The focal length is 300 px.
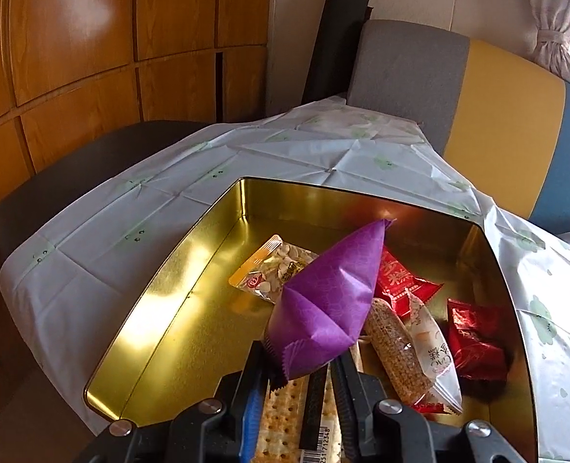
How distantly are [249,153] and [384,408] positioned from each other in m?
0.48

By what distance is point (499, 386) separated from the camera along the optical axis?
6.36 inches

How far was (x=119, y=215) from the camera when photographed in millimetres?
361

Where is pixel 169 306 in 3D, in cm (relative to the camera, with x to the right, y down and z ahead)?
(-9.6, 5.9, 22.6)

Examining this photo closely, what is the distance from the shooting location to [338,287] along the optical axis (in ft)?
0.31

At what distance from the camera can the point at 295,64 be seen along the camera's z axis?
4.244 feet

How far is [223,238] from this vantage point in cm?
31.0

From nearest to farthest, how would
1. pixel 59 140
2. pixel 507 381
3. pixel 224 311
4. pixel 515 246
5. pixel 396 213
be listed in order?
pixel 507 381 < pixel 224 311 < pixel 396 213 < pixel 515 246 < pixel 59 140

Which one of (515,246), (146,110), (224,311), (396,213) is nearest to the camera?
(224,311)

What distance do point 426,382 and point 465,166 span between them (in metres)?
0.94

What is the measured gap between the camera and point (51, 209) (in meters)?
0.39

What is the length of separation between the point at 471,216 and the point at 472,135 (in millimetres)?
630

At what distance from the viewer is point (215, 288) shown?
10.36 inches

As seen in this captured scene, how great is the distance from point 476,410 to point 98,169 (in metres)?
0.66

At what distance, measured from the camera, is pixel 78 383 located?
180mm

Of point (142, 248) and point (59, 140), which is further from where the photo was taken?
point (59, 140)

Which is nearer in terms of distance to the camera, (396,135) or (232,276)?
(232,276)

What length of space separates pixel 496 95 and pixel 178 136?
953mm

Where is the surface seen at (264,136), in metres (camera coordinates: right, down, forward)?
(-0.042, -0.188, 0.570)

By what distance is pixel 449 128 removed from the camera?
2.774 feet

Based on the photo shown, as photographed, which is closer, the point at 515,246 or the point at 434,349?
the point at 434,349

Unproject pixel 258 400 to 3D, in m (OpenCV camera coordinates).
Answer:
(-0.009, 0.051, 0.081)

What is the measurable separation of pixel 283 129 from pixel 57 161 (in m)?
0.55
